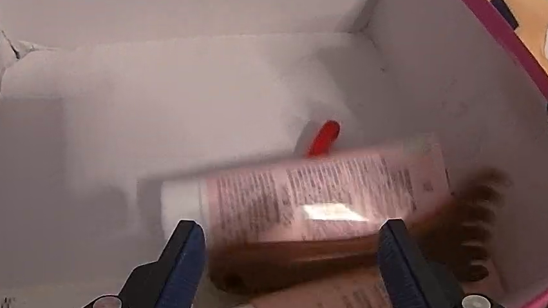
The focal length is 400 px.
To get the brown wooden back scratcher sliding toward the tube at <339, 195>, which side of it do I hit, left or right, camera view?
Left
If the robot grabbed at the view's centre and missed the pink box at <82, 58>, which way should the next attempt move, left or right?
Left
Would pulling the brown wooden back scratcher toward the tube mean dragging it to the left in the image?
No
